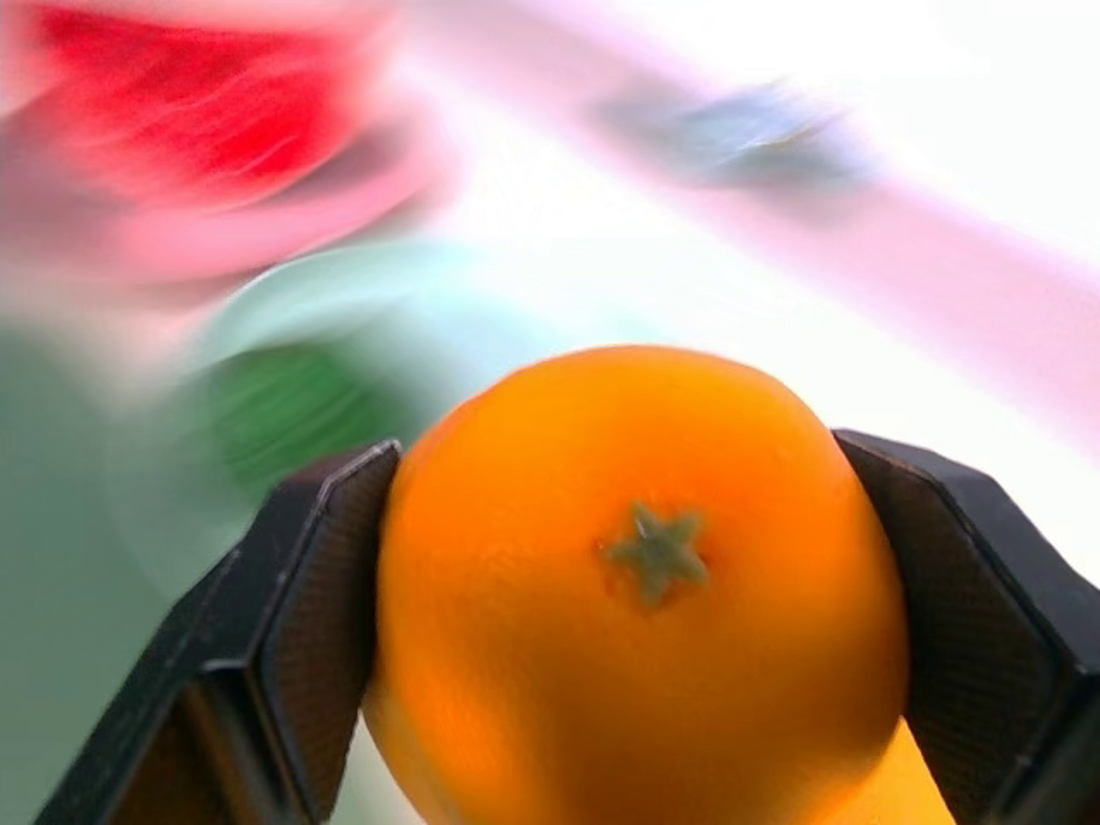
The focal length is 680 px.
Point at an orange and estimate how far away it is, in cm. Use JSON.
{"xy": [643, 605], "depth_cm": 7.0}
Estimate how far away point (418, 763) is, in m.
0.076
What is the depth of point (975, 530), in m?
0.066
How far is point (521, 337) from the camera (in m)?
0.303
